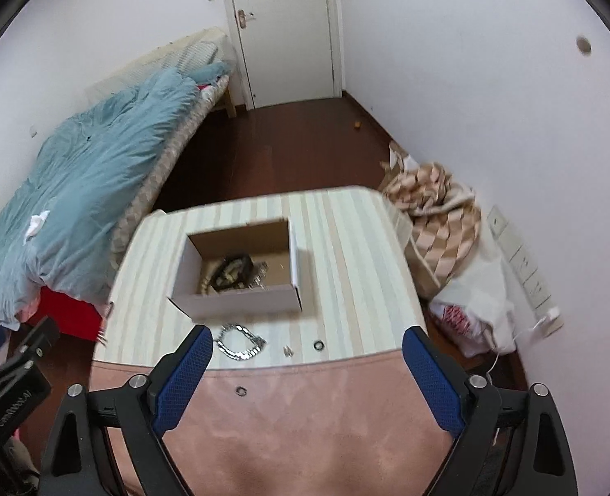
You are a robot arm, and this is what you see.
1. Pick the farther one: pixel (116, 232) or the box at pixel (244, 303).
pixel (116, 232)
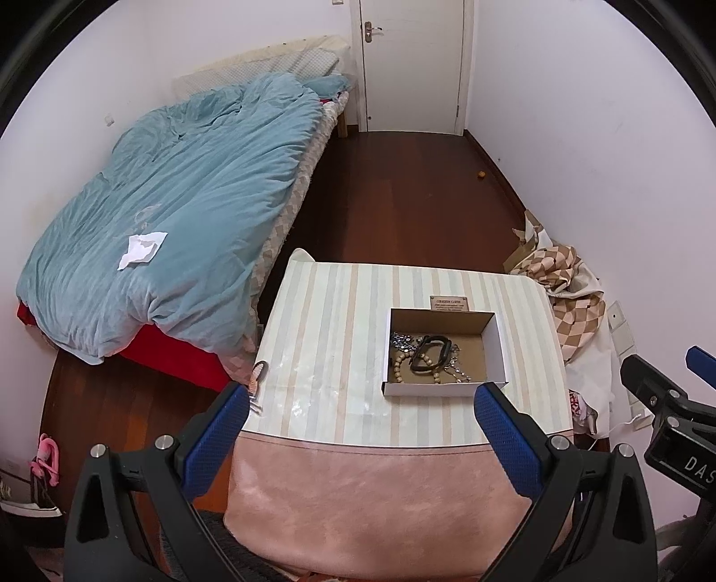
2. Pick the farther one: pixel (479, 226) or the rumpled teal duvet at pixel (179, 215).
pixel (479, 226)
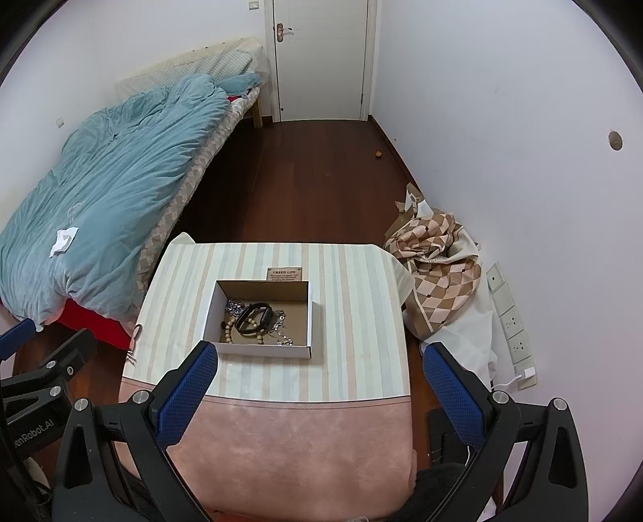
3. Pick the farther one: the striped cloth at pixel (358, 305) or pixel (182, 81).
pixel (182, 81)
